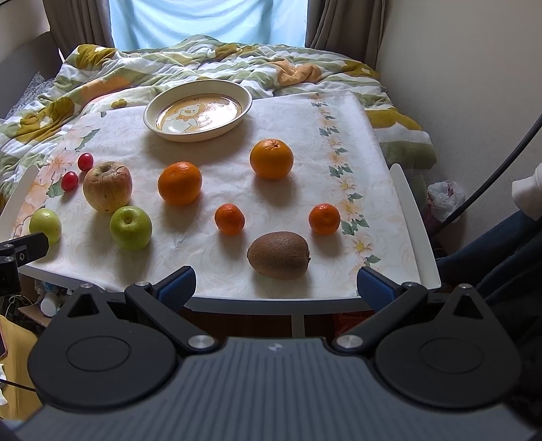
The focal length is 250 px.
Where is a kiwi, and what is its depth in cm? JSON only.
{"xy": [279, 254], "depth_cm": 23.5}
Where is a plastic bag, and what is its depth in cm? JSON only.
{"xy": [446, 196], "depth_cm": 68.8}
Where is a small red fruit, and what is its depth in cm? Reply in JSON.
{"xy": [70, 179], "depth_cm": 30.0}
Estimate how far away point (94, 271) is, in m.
0.24
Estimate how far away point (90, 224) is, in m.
0.28
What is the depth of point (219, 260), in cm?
26.5
